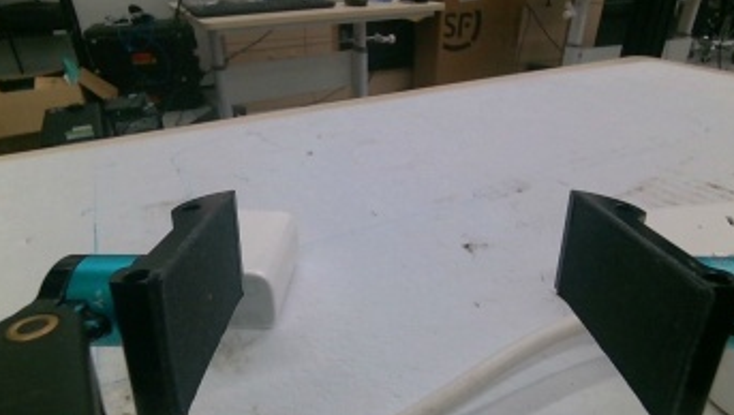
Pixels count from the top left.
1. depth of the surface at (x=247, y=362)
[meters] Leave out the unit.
0.172
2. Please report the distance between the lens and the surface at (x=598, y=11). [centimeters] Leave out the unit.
253.1
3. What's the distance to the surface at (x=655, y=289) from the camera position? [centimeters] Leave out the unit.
7.7
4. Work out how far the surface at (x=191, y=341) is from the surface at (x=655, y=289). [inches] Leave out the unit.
3.1
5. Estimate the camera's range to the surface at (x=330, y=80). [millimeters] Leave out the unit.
1982
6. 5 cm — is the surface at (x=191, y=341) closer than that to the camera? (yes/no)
no
